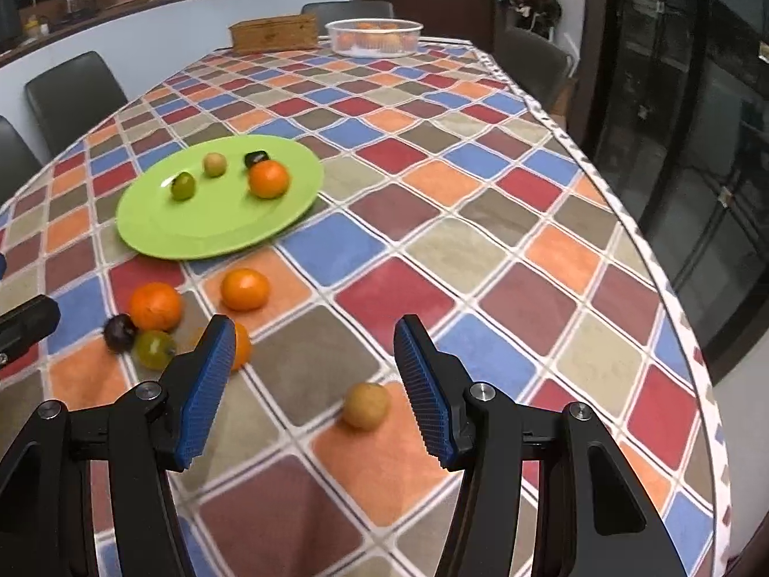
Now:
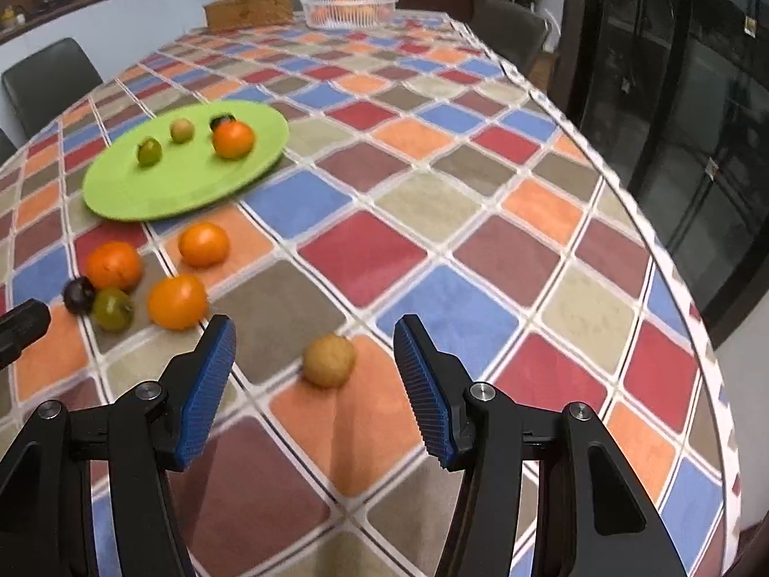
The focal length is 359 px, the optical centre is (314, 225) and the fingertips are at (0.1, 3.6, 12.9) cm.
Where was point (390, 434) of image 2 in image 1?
[420, 471]
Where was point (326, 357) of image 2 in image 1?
[363, 402]
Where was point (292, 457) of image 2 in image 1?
[331, 492]
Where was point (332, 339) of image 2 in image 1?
[368, 386]
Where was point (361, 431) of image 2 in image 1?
[393, 469]
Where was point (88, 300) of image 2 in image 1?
[130, 338]
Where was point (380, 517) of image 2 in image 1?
[408, 544]
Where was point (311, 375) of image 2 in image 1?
[348, 419]
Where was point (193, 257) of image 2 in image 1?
[234, 301]
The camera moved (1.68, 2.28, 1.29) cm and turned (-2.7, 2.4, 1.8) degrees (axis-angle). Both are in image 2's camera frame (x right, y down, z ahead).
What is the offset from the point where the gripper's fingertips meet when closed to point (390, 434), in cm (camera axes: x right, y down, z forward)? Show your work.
In image 1: (420, 471)
Lens distortion: too large to triangulate
Depth by eye ≈ 15.0 cm
Right of the camera ≈ 3.7 cm
Down from the camera ≈ 10.1 cm
From the fingertips = (right, down, depth) - fingertips = (3.7, 10.1, 15.0) - (0.1, 3.6, 12.9) = (3.6, 6.5, 2.1) cm
Between the fingers? no
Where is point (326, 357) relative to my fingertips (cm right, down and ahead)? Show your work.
In image 1: (363, 402)
Lens distortion: too large to triangulate
Depth by eye ≈ 16.4 cm
Right of the camera ≈ 0.5 cm
Down from the camera ≈ 6.3 cm
From the fingertips = (right, down, depth) - fingertips = (0.5, 6.3, 16.4) - (0.1, 3.6, 12.9) = (0.4, 2.7, 3.5) cm
Between the fingers? no
